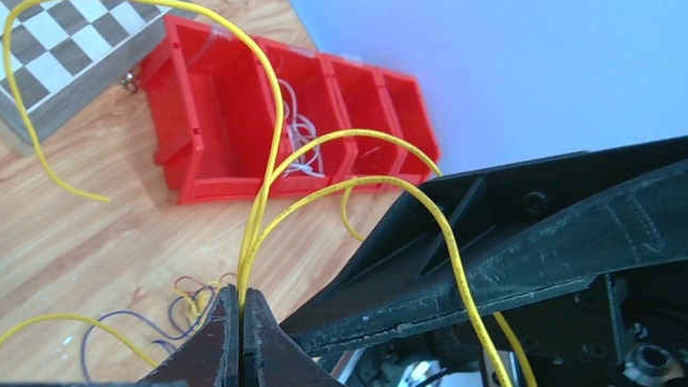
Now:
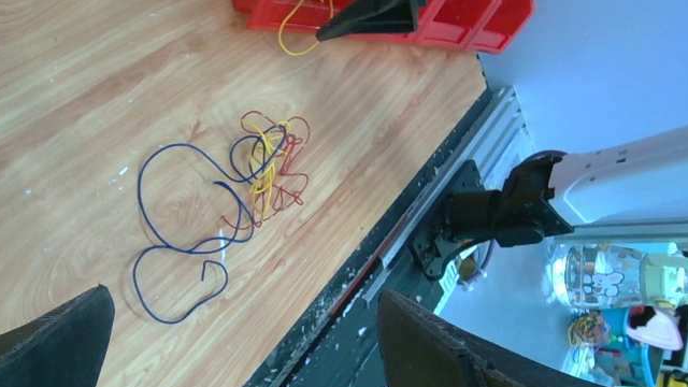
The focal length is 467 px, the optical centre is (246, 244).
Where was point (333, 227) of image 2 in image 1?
hidden
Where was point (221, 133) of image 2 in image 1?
[161, 294]
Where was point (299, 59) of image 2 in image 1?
[230, 221]
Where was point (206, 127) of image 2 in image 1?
[146, 291]
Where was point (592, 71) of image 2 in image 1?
hidden
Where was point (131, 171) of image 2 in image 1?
[75, 340]
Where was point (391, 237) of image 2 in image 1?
[337, 368]
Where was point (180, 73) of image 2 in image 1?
[120, 248]
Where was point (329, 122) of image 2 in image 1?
[264, 270]
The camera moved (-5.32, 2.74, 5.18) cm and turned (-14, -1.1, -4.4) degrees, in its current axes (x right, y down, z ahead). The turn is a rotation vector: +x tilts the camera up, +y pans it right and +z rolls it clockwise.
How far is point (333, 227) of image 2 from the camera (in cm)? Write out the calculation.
Same point in image 1: hidden, so can't triangulate
Depth by eye ≈ 49.2 cm
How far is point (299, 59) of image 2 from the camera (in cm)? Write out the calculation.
Same point in image 1: (230, 221)
Lens distortion: small
Corrected for the turn = (230, 221) rotated by (14, 1.1, 4.4) degrees = (245, 102)
Shift in x = 245 - 299 = -54 px
Pixels from centre = 245 - 246 = -1 px
Depth = (focal length · move right - pixels from centre · move ahead) / shift = (467 · (-5.32) - (-1) · 5.18) / (-54) = (-2484.44 - (-5.18)) / (-54) = -2479.26 / (-54) = 45.9 cm
